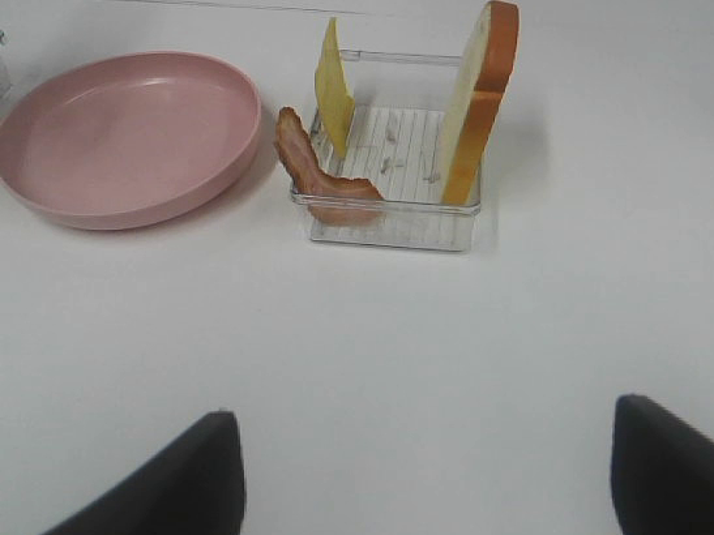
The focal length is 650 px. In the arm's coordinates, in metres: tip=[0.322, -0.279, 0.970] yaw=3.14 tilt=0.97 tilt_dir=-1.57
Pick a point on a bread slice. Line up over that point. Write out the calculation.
Bread slice: pixel (488, 55)
Spot straight below the gripper: below the picture
Gap right in the picture ≈ 0.052 m
Gap up in the picture ≈ 0.307 m
Picture right, in the arm's axes = (cos(yaw), sin(yaw)) = (cos(3.14), sin(3.14)) = (-1.000, 0.002)
Picture up, in the arm's axes = (-sin(yaw), cos(yaw)) = (-0.002, -1.000)
Move = gap right × picture right + gap up × picture up = 0.052 × (-1.000, 0.002) + 0.307 × (-0.002, -1.000) = (-0.053, -0.307) m
Target = tip + move = (0.322, -0.279) + (-0.053, -0.307) = (0.269, -0.586) m
Distance to move = √((-0.053)² + (-0.307)²) = 0.312 m
Lined up before moving (within 0.02 m)? 0.312 ≥ 0.02, so no
